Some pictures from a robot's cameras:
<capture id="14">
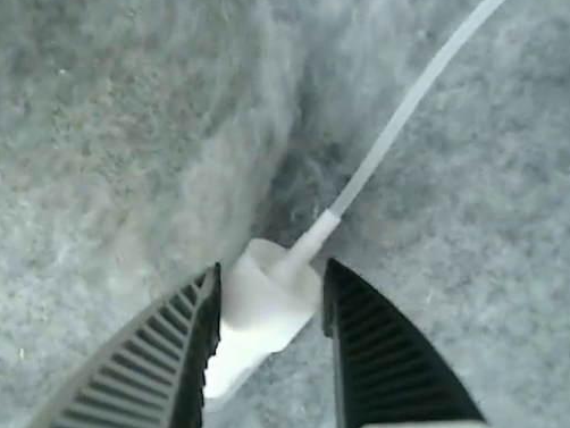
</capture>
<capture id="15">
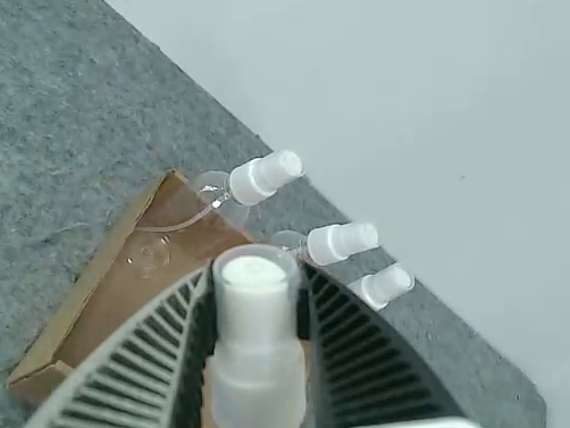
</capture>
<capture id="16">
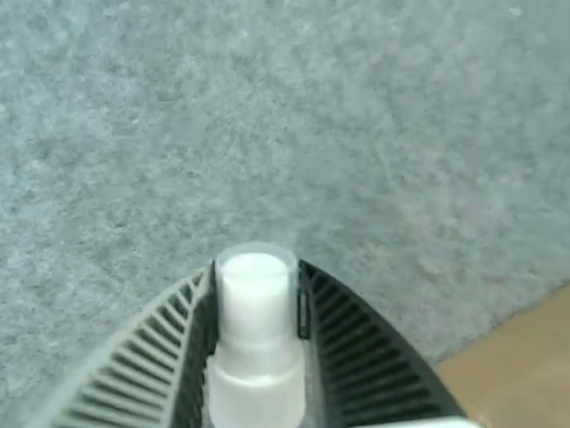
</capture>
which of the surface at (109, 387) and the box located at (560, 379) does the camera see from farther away box located at (560, 379)
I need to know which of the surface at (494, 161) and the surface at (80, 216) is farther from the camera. surface at (494, 161)
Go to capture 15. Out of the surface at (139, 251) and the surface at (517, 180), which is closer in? surface at (139, 251)
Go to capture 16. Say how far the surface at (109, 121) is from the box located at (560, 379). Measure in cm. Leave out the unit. 30
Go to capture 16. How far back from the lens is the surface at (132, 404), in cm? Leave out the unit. 9
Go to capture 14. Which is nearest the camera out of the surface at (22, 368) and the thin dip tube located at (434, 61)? thin dip tube located at (434, 61)
